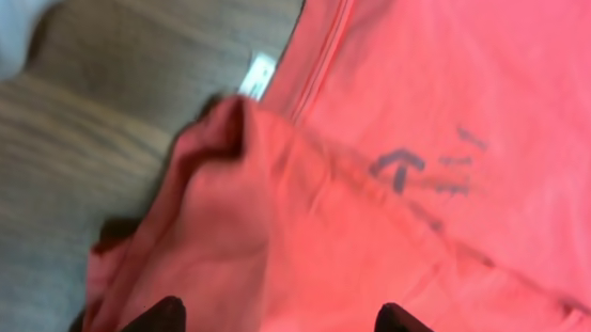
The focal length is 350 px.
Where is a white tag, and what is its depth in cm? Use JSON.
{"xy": [259, 74], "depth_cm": 16.1}
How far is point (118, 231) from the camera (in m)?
0.158
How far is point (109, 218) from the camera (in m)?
0.155
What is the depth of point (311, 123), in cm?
17.3
